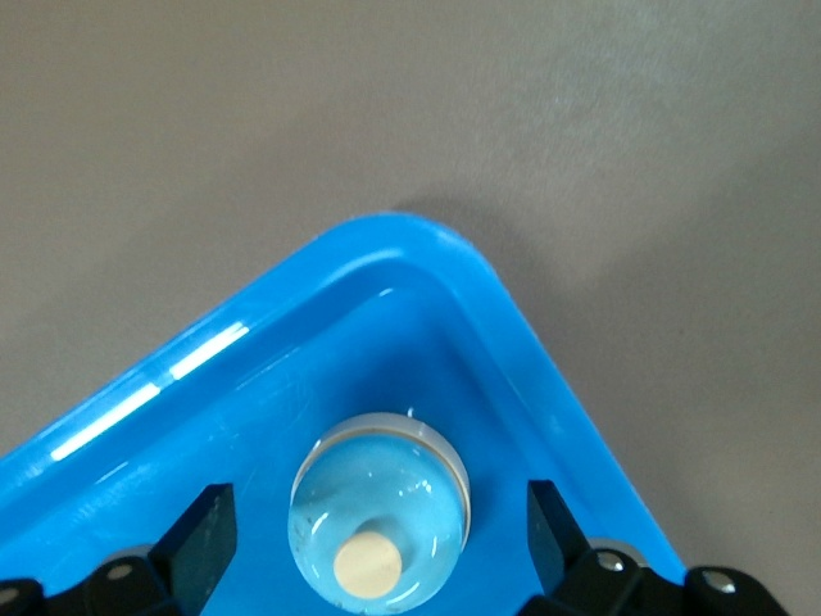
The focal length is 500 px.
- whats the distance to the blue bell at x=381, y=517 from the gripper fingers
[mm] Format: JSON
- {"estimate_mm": 12}
